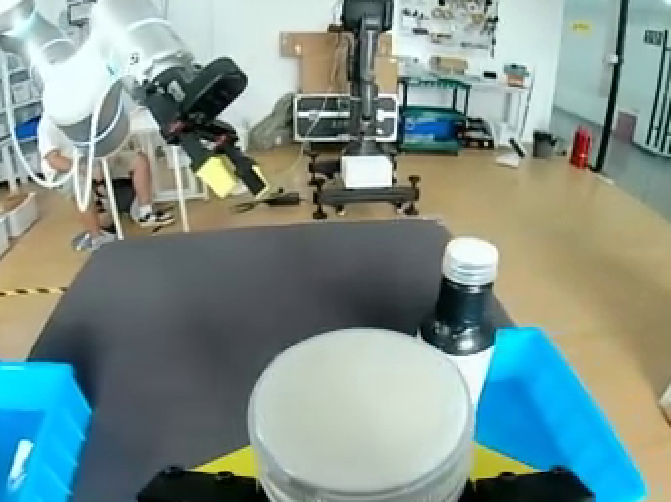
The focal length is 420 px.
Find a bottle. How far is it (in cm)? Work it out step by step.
Pixel: (457, 327)
Edges: (433, 310), (494, 328)
Span in the image = √((494 - 433)² + (328 - 310)²) = 64 px
Physical span ≈ 5.0 cm
Depth = focal length · physical span / span in the image = 420 · 5.0 / 64 = 32.8 cm
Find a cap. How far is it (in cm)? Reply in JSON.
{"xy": [361, 412], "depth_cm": 7.0}
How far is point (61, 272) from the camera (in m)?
1.920
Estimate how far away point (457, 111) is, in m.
4.011
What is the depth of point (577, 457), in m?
0.348
